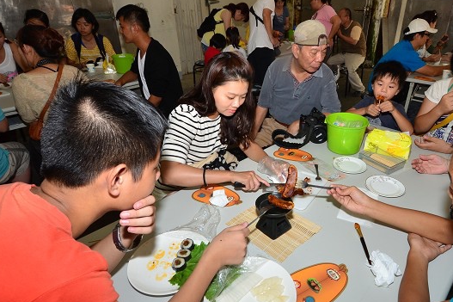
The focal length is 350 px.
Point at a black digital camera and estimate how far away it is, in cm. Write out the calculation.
Position in the image: (305, 132)
Edge pixels: (274, 143), (324, 122)
Apparent size = √((324 - 274)² + (143 - 122)²) = 54 px
Real size ≈ 24.6 cm
Depth = focal length · real size / apparent size = 350 · 24.6 / 54 = 159.4 cm
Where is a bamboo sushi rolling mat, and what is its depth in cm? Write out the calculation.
Position in the image: (284, 240)
Edge pixels: (227, 225), (316, 233)
Apparent size = √((316 - 227)² + (233 - 225)²) = 89 px
Real size ≈ 25.9 cm
Depth = focal length · real size / apparent size = 350 · 25.9 / 89 = 101.9 cm
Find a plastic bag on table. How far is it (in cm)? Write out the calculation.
Position in the image: (230, 278)
Edge pixels: (205, 298), (263, 257)
Apparent size = √((263 - 205)² + (298 - 257)²) = 71 px
Real size ≈ 17.6 cm
Depth = focal length · real size / apparent size = 350 · 17.6 / 71 = 86.8 cm
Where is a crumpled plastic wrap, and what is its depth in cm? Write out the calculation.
Position in the image: (203, 222)
Edge pixels: (168, 231), (219, 216)
Apparent size = √((219 - 168)² + (231 - 216)²) = 53 px
Real size ≈ 16.1 cm
Depth = focal length · real size / apparent size = 350 · 16.1 / 53 = 106.3 cm
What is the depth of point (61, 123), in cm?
73.7
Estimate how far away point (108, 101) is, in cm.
74.7
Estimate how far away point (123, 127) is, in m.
0.75
